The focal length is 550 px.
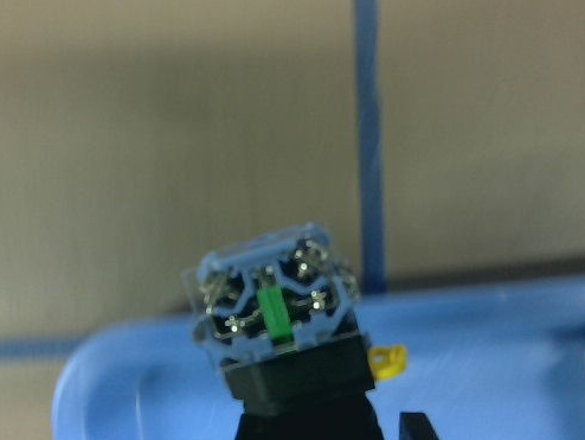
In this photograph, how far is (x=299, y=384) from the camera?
0.406 feet

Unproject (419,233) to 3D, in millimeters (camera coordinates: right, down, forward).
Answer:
(58, 6, 252)

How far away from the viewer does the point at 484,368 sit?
24.1 cm

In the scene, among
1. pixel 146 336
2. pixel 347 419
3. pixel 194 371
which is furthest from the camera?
pixel 194 371

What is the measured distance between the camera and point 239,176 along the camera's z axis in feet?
0.839

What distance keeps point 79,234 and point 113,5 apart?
10.8cm

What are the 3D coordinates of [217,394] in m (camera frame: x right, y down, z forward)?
(-0.034, 0.079, 0.245)

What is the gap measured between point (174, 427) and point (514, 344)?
0.158m

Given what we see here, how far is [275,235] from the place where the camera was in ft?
0.833

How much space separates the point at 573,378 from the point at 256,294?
187 millimetres

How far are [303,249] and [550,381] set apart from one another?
0.173 m

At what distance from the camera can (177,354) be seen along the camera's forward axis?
0.763 ft

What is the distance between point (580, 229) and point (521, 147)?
0.151 feet

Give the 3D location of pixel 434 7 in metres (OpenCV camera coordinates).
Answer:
(0.064, -0.096, 0.254)

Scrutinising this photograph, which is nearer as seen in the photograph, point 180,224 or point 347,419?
point 347,419

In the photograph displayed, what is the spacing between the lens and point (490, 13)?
0.253m

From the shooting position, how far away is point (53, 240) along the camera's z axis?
0.258 m

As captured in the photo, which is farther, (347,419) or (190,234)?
(190,234)

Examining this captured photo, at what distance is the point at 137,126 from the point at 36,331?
10.8cm

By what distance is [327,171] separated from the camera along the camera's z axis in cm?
25.4

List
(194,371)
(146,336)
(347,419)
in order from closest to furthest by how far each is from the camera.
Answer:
(347,419) < (146,336) < (194,371)

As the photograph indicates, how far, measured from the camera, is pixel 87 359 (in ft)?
0.724
